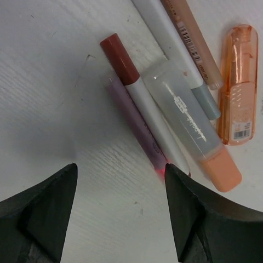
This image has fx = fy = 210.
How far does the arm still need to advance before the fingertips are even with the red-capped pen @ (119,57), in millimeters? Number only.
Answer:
37
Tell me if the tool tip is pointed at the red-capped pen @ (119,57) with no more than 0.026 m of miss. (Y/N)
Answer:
N
